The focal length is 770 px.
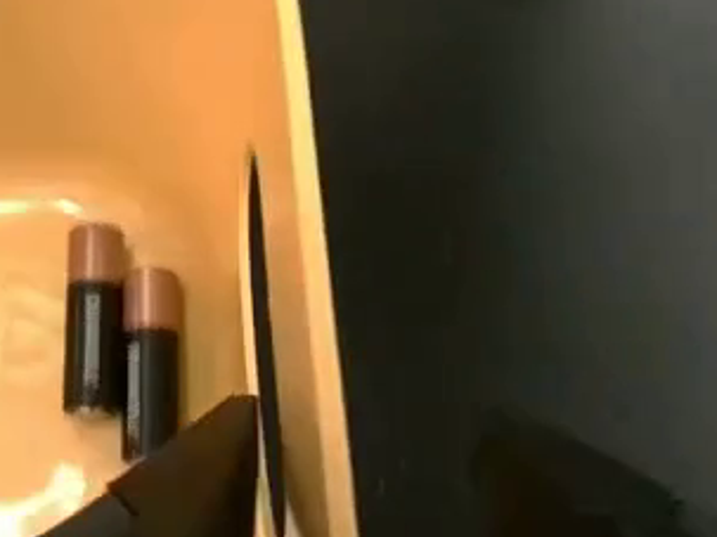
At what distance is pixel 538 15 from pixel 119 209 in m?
0.148

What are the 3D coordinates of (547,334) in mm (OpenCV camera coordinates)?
(52, 19, 219)

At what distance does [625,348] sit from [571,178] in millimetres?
53

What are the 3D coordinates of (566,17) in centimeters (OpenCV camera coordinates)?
(6.7, -8.1, 25.8)

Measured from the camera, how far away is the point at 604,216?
235 millimetres

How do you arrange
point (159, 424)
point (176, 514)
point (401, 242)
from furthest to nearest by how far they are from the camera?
1. point (401, 242)
2. point (159, 424)
3. point (176, 514)

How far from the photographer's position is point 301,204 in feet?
0.297

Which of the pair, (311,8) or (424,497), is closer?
(424,497)

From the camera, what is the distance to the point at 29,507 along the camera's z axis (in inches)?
7.01

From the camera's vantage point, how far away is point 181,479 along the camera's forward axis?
76 mm

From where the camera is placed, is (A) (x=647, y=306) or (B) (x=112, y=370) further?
(A) (x=647, y=306)

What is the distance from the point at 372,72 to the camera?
0.239m

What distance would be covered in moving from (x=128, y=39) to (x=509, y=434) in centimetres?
12.5

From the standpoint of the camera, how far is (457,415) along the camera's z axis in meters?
0.206

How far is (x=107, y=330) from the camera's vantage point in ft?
0.608

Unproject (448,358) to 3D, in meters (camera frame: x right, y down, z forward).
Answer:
(0.024, 0.025, 0.211)

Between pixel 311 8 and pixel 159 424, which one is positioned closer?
pixel 159 424

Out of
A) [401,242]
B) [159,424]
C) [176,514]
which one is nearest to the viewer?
[176,514]

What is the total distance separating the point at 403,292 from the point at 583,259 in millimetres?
55

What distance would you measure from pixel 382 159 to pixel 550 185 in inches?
2.01

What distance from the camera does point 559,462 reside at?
8.4 centimetres

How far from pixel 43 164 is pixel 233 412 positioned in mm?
138

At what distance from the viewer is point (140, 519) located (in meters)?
0.067
